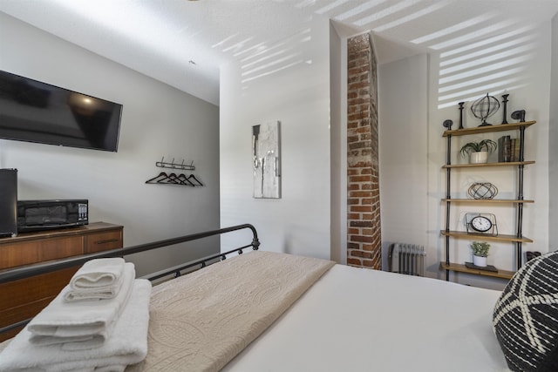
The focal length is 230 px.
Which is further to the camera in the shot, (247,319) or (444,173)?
(444,173)

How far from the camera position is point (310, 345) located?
70cm

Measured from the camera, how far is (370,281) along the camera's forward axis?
1.15 metres

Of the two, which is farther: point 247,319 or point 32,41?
point 32,41

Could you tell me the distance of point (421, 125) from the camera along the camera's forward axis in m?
2.46

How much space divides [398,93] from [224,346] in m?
2.88

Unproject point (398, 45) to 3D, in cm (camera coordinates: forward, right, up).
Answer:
(231, 121, 143)

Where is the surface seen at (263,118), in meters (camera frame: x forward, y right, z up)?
(2.24, -0.15, 0.67)

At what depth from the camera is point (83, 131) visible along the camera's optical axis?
2.17 meters

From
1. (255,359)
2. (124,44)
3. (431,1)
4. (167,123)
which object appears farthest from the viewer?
(167,123)

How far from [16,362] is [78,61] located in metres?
2.78

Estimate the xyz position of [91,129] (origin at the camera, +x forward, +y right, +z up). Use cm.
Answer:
(223, -183, 56)

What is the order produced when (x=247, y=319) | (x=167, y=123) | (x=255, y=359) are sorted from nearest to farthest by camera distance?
(x=255, y=359) → (x=247, y=319) → (x=167, y=123)

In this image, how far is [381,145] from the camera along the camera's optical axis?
2672 millimetres

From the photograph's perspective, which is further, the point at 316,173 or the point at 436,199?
the point at 436,199

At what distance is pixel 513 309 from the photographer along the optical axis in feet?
2.04

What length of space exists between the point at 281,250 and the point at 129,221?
1842mm

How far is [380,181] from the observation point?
266 centimetres

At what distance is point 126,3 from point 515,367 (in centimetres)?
279

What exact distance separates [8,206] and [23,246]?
0.99 ft

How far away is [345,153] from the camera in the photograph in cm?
214

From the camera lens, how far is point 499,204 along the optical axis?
85.4 inches

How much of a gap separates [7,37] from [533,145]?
4.55m
